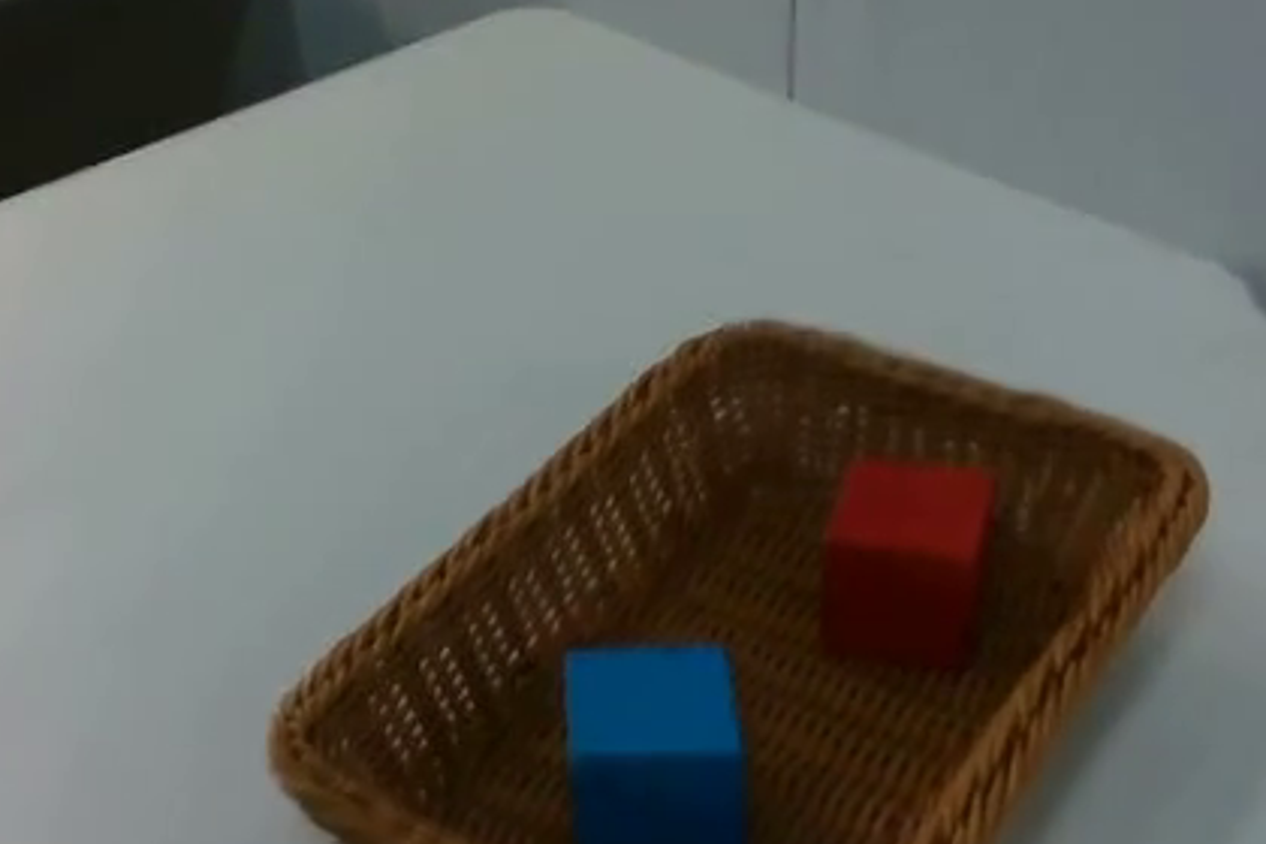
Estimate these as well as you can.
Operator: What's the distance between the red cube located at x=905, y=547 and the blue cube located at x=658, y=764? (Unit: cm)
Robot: 12.6cm
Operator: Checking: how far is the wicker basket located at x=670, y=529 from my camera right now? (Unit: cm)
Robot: 67.6cm.
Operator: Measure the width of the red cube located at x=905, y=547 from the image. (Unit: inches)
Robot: Probably around 2.0in.
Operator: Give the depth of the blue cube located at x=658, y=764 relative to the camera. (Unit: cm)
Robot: 52.2cm or so.
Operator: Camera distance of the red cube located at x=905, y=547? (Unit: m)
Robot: Estimated at 0.592m.
